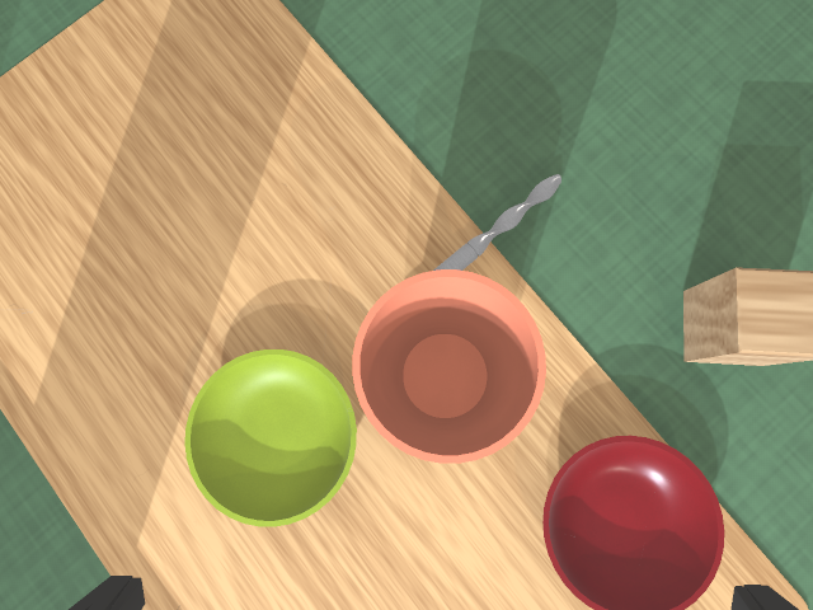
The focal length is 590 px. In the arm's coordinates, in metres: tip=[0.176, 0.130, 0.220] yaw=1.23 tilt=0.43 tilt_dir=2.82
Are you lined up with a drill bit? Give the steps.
Drill bit: pixel (501, 225)
Where the gripper would land: (435, 458)
Gap right in the picture ~ 0.038 m
Gap up in the picture ~ 0.131 m
Picture right, in the arm's axes = (cos(yaw), sin(yaw)) = (cos(1.23), sin(1.23)) = (0.334, 0.942)
Picture up, in the arm's axes = (-sin(yaw), cos(yaw)) = (-0.942, 0.334)
Move = gap right * picture right + gap up * picture up = 0.038 * (0.334, 0.942) + 0.131 * (-0.942, 0.334) = (-0.111, 0.080) m
Target = tip + move = (0.176, 0.130) + (-0.111, 0.080) = (0.065, 0.210) m
Distance to move = sqrt((-0.111)**2 + 0.080**2) = 0.137 m
Lined up (within 0.02 m)? 0.137 >= 0.02, so no
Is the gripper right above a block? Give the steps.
Block: pixel (750, 318)
Where the gripper would land: (435, 458)
Gap right in the picture ~ 0.146 m
Gap up in the picture ~ 0.071 m
Picture right, in the arm's axes = (cos(yaw), sin(yaw)) = (cos(1.23), sin(1.23)) = (0.334, 0.942)
Picture up, in the arm's axes = (-sin(yaw), cos(yaw)) = (-0.942, 0.334)
Move = gap right * picture right + gap up * picture up = 0.146 * (0.334, 0.942) + 0.071 * (-0.942, 0.334) = (-0.018, 0.161) m
Target = tip + move = (0.176, 0.130) + (-0.018, 0.161) = (0.158, 0.291) m
Distance to move = sqrt((-0.018)**2 + 0.161**2) = 0.162 m
Lined up (within 0.02 m)? 0.162 >= 0.02, so no
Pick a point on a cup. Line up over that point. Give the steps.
Cup: pixel (449, 366)
Where the gripper would land: (435, 458)
Gap right in the picture ~ 0.008 m
Gap up in the picture ~ 0.052 m
Picture right, in the arm's axes = (cos(yaw), sin(yaw)) = (cos(1.23), sin(1.23)) = (0.334, 0.942)
Picture up, in the arm's axes = (-sin(yaw), cos(yaw)) = (-0.942, 0.334)
Move = gap right * picture right + gap up * picture up = 0.008 * (0.334, 0.942) + 0.052 * (-0.942, 0.334) = (-0.046, 0.025) m
Target = tip + move = (0.176, 0.130) + (-0.046, 0.025) = (0.130, 0.155) m
Distance to move = sqrt((-0.046)**2 + 0.025**2) = 0.052 m
Already lined up (within 0.02 m)? 0.052 >= 0.02, so no
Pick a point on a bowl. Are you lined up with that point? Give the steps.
Bowl: pixel (271, 437)
Where the gripper would land: (435, 458)
Gap right in the picture ~ -0.091 m
Gap up in the picture ~ 0.011 m
Picture right, in the arm's axes = (cos(yaw), sin(yaw)) = (cos(1.23), sin(1.23)) = (0.334, 0.942)
Picture up, in the arm's axes = (-sin(yaw), cos(yaw)) = (-0.942, 0.334)
Move = gap right * picture right + gap up * picture up = -0.091 * (0.334, 0.942) + 0.011 * (-0.942, 0.334) = (-0.041, -0.082) m
Target = tip + move = (0.176, 0.130) + (-0.041, -0.082) = (0.135, 0.048) m
Distance to move = sqrt((-0.041)**2 + (-0.082)**2) = 0.092 m
Lined up (within 0.02 m)? 0.092 >= 0.02, so no
